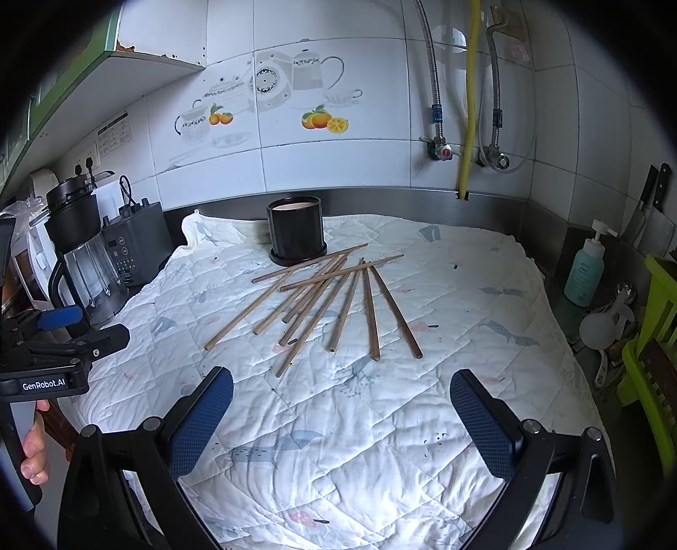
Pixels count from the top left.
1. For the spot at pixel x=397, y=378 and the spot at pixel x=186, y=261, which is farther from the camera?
The spot at pixel x=186, y=261 is further away.
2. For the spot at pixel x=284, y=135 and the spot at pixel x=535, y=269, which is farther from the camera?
The spot at pixel x=284, y=135 is further away.
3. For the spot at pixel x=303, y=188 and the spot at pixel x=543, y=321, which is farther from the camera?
The spot at pixel x=303, y=188 is further away.
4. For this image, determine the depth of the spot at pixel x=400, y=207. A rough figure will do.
That's 552mm.
